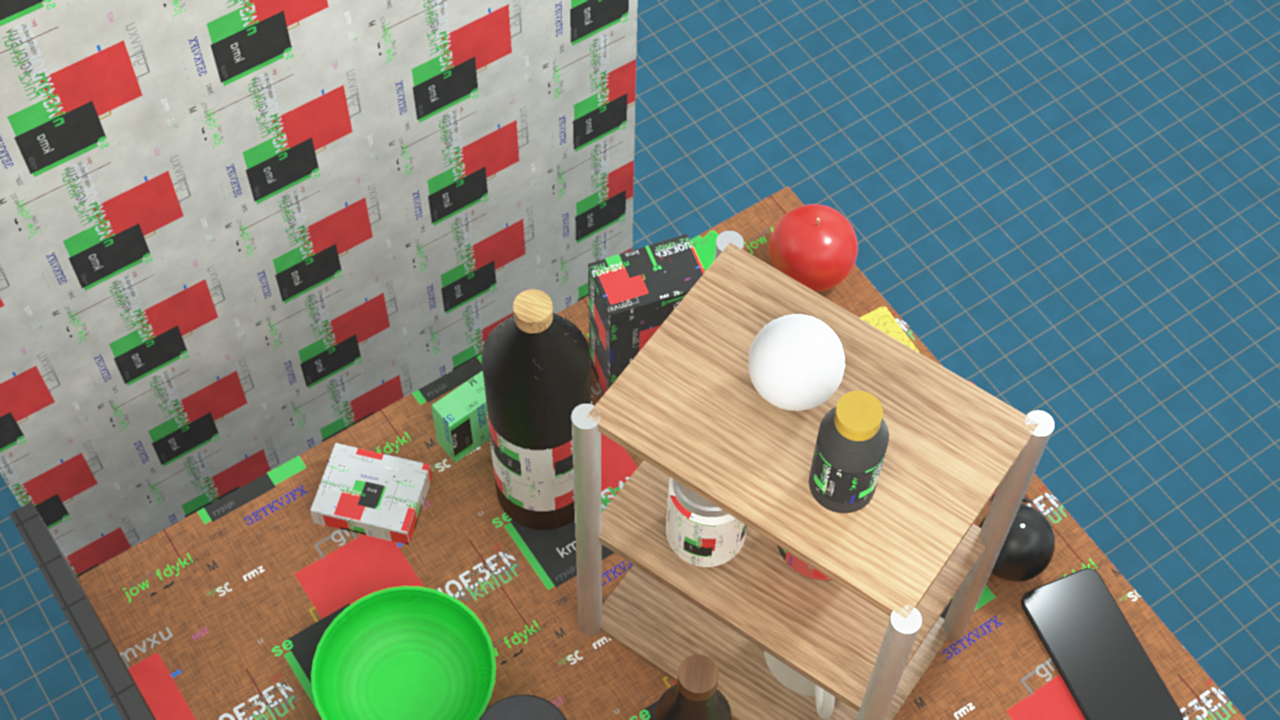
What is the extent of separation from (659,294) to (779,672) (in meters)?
0.338

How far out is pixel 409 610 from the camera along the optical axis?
63.79 inches

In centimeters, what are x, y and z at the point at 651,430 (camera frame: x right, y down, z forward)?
(0.8, 4.9, 130.5)

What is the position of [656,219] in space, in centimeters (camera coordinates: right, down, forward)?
(2.4, -20.1, 267.0)

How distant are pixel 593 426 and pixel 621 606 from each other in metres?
0.373

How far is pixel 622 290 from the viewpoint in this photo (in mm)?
1613

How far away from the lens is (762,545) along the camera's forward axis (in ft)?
4.808

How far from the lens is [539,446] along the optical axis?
1.545 metres

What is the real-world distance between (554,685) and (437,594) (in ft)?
0.419

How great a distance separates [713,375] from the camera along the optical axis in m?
1.328

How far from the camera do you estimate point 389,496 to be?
1.670 metres

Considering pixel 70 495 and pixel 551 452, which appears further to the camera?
pixel 70 495

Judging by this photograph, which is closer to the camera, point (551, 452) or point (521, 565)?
point (551, 452)

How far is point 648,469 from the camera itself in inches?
58.96

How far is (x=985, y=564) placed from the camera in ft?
4.906

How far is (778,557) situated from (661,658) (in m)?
0.205

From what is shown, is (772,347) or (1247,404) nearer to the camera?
(772,347)
